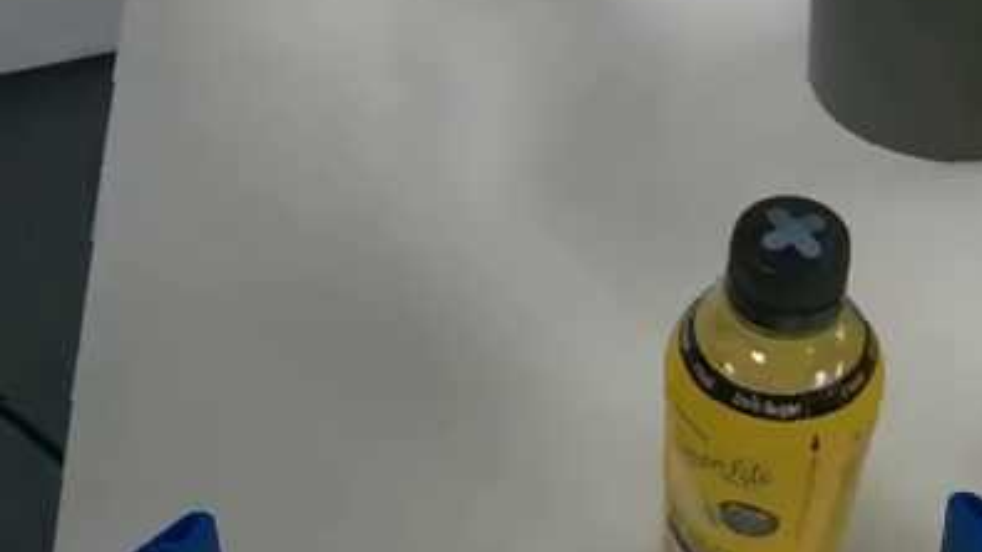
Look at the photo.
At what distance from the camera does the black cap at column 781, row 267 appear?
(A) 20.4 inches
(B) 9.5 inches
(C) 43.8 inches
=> B
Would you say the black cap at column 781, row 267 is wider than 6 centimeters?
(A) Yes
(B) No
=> B
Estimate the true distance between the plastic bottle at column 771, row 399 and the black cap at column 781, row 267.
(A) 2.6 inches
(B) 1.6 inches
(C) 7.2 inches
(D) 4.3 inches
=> B
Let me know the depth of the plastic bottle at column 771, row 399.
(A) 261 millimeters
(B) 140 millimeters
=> A
